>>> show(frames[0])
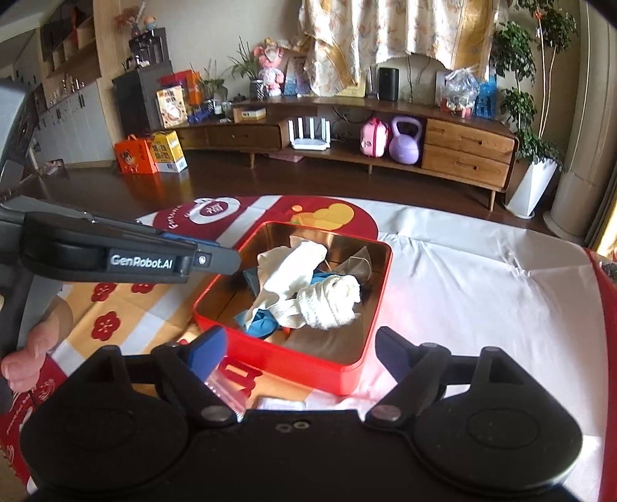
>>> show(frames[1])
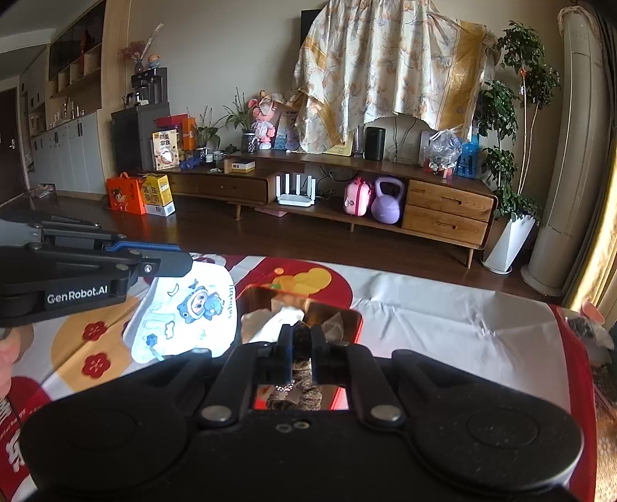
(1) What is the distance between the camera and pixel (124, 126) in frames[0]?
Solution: Approx. 200.5cm.
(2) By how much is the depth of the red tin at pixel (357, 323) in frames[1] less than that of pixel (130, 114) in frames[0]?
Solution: 148.9cm.
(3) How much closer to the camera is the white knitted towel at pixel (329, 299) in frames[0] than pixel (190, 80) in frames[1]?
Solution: 158.7cm.
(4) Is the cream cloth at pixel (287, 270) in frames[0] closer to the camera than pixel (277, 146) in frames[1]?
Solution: Yep.
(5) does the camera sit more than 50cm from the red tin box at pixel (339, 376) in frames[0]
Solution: Nope.
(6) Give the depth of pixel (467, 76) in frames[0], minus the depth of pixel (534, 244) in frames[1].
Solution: -29.6cm.
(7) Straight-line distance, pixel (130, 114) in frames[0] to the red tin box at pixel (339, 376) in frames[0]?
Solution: Approx. 260.6cm.
